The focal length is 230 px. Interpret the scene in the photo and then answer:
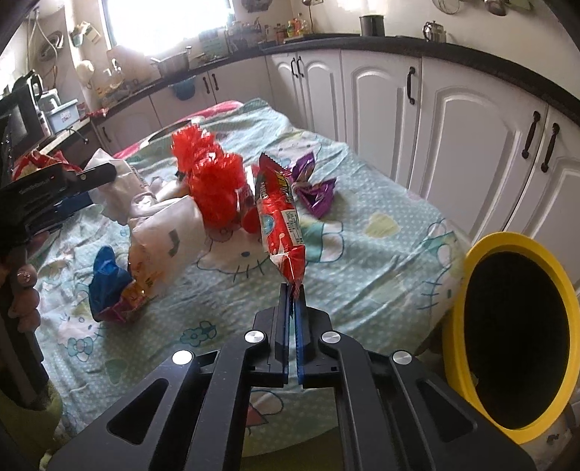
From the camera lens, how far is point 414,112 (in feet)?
1.882

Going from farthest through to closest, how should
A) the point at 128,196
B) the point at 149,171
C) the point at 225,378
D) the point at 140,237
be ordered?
the point at 149,171 > the point at 128,196 > the point at 140,237 > the point at 225,378

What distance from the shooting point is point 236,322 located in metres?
0.154

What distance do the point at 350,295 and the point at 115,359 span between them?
0.207 metres

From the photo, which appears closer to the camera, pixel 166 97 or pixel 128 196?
pixel 128 196

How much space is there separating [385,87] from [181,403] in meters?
0.877

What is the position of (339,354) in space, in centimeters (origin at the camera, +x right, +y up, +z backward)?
(1.7, -4.1, -7.0)

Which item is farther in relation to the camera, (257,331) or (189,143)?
(189,143)

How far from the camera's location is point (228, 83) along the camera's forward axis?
1.263 m

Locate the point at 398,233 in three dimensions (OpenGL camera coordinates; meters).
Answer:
(0.097, 0.002, -0.189)

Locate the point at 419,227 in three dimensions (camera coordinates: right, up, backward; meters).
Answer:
(0.121, 0.007, -0.189)

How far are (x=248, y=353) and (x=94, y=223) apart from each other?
1.267ft

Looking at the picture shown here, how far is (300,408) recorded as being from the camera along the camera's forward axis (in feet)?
0.372

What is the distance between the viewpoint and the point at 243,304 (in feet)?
0.541

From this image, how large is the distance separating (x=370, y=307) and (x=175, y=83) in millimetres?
1579

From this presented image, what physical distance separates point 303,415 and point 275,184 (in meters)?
0.154

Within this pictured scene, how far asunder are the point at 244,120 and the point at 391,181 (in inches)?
12.64

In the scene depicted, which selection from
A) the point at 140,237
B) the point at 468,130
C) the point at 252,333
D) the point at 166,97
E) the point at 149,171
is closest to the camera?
the point at 252,333

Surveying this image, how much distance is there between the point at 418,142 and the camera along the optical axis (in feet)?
2.055

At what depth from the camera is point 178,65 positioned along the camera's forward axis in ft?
3.529

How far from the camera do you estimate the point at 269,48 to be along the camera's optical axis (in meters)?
1.101

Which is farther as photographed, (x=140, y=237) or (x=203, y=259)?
(x=203, y=259)

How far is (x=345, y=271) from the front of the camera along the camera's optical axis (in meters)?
0.169
